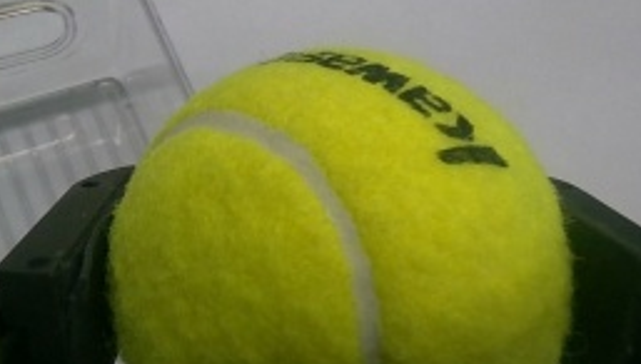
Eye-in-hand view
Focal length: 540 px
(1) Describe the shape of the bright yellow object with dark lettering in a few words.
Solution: Round, like a sphere.
(2) How far is it from the spot at pixel <557, 6> over to the ball located at <340, 277> in millimeters?
Solution: 360 millimeters
(3) Looking at this photo, what's the depth of the spot at pixel <440, 58> in millimeters?
Solution: 311 millimeters
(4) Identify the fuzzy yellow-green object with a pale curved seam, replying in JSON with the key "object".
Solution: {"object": "tennis ball"}
(5) In this picture, how far from the camera is the spot at pixel <293, 105> in millimeters?
Solution: 53 millimeters
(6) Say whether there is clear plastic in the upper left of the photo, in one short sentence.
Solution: Yes, there is clear plastic in the upper left.
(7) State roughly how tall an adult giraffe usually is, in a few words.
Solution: About 4 to 6 metres.
